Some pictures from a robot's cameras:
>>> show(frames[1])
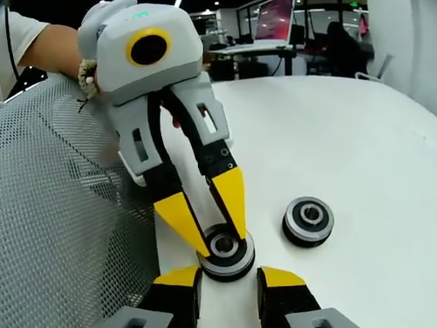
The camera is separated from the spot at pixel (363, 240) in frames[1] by 0.116 m.
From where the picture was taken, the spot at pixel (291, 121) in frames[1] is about 0.294 m away.
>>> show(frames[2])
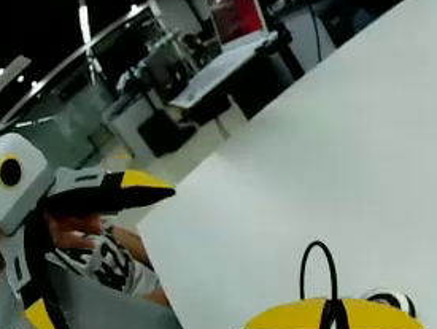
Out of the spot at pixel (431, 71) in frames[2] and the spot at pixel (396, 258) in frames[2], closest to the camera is the spot at pixel (396, 258) in frames[2].
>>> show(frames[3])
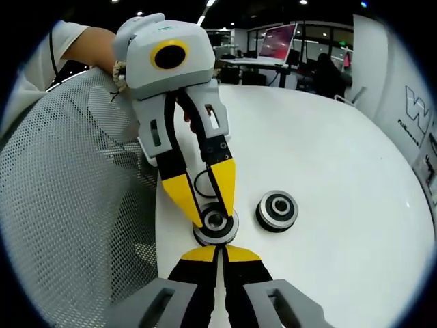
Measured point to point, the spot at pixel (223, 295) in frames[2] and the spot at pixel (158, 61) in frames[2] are 3.771 m apart.
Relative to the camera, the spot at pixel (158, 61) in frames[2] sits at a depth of 3.793 m.
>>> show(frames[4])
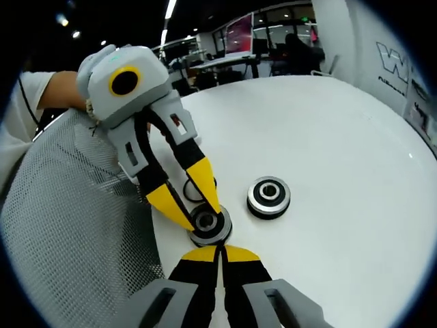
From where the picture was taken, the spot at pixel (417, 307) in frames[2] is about 0.186 m away.
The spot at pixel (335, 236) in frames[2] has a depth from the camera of 0.294 m.
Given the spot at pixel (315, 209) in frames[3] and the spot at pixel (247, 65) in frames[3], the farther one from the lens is the spot at pixel (247, 65) in frames[3].
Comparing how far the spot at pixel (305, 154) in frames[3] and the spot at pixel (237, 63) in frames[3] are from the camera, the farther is the spot at pixel (237, 63) in frames[3].
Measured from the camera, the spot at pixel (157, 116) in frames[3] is 0.110 m away.
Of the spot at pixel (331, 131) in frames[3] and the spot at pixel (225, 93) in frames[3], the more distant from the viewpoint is the spot at pixel (225, 93) in frames[3].
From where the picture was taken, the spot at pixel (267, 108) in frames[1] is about 0.346 m away.
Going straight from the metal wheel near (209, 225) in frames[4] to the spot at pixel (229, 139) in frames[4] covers 0.152 m.
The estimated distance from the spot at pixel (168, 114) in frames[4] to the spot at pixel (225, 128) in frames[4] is 0.148 m.
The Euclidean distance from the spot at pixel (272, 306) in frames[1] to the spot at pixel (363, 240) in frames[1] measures 0.120 m.
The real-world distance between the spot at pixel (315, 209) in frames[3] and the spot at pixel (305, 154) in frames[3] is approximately 0.106 m.
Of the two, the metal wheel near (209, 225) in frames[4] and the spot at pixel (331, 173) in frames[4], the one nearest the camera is the metal wheel near (209, 225) in frames[4].
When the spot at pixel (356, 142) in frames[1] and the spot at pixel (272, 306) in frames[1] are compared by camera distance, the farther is the spot at pixel (356, 142) in frames[1].
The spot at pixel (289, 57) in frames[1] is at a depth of 0.648 m.
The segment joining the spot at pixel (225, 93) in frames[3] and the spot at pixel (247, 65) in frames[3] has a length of 0.230 m.
